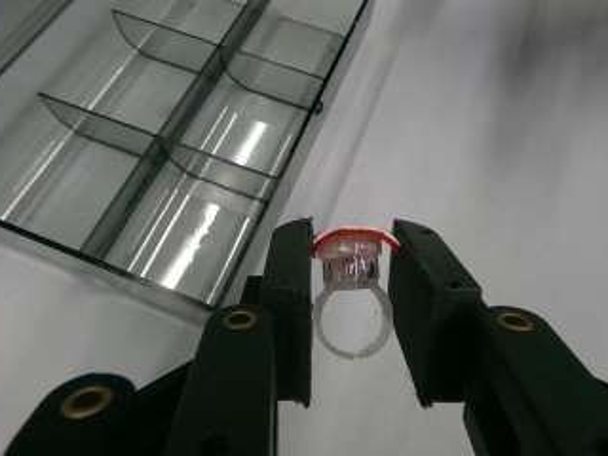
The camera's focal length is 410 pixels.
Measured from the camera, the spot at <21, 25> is 0.24 meters away.
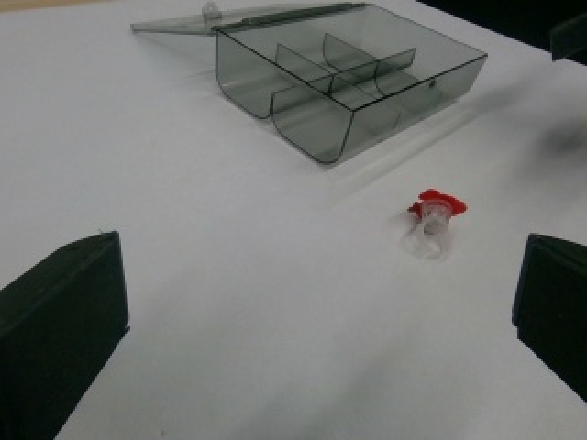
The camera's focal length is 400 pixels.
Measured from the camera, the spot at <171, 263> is 0.19 meters away.
